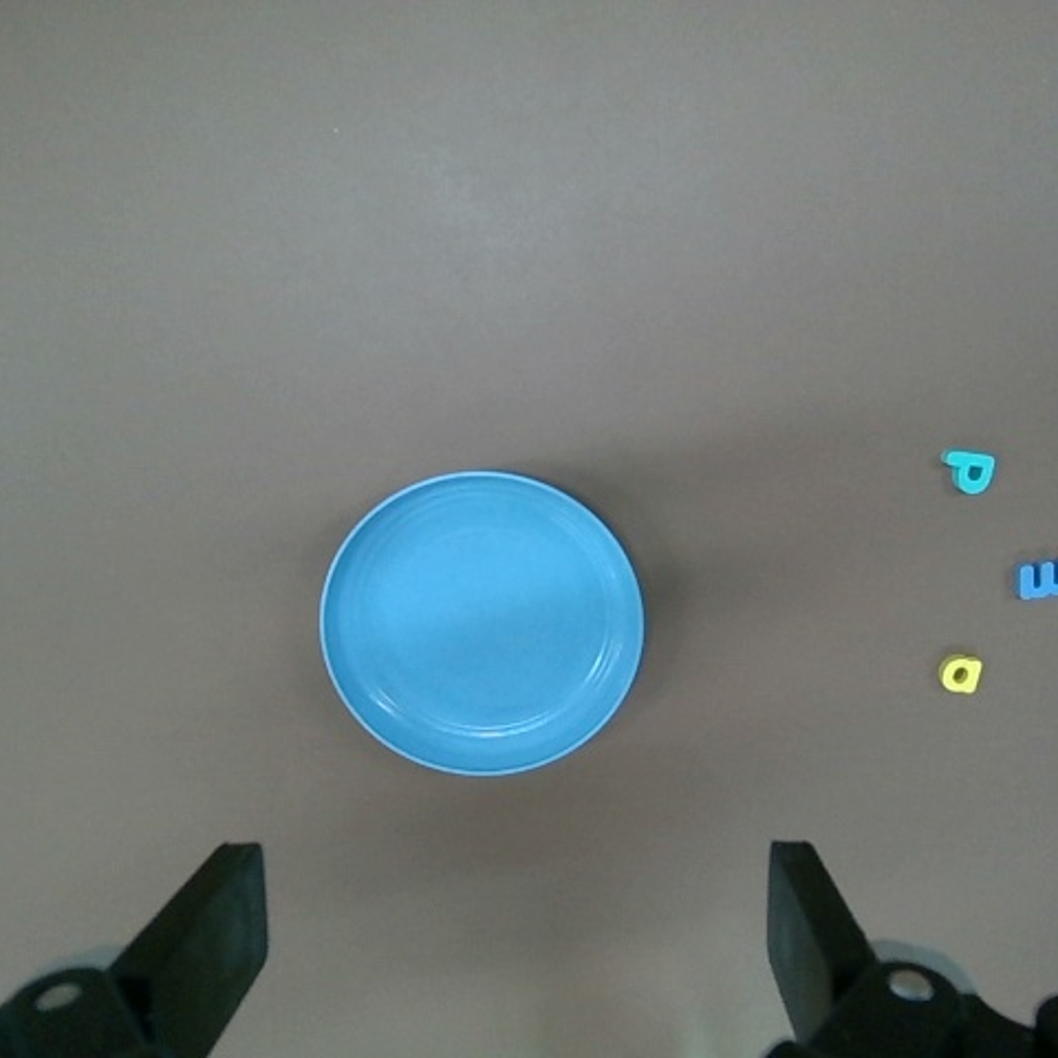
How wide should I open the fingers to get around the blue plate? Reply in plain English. Around 19.7 centimetres across.
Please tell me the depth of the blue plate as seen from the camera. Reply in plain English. It's 53.9 centimetres away.
